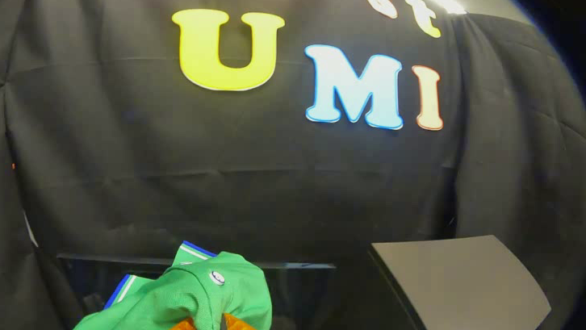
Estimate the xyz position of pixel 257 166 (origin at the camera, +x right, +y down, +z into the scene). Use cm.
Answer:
(-10.7, 0.5, 79.4)

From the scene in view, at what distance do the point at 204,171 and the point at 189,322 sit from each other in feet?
2.189

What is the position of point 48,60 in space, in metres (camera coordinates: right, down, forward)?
(-0.567, -0.357, 0.403)

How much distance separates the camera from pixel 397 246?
37.9 centimetres

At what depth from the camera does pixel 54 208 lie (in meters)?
0.483

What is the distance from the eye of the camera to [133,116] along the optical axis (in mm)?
606

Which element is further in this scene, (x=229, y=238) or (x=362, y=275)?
(x=229, y=238)

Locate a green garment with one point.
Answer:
(172, 301)

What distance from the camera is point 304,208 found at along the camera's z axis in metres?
0.871

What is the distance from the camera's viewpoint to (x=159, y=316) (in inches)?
4.21

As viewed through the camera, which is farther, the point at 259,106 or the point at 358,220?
the point at 358,220

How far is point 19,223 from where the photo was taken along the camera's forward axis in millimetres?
394

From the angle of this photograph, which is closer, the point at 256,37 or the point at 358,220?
the point at 256,37

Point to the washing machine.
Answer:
(308,292)

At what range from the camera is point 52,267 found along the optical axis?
0.479 meters

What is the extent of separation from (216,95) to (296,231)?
56.1cm

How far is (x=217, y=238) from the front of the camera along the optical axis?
2.561ft

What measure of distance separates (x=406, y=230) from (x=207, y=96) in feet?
3.160

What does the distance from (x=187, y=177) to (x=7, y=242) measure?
573mm
